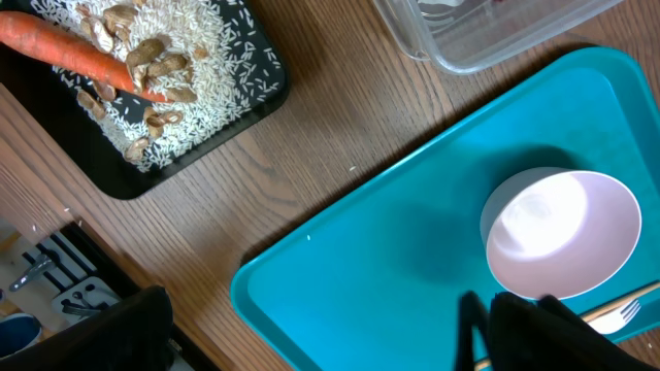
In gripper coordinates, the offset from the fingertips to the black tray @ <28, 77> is 24.9 centimeters left, 3.3 centimeters up and 21.3 centimeters forward.
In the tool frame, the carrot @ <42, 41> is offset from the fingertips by 21.5 centimeters left, 6.1 centimeters up and 19.8 centimeters forward.
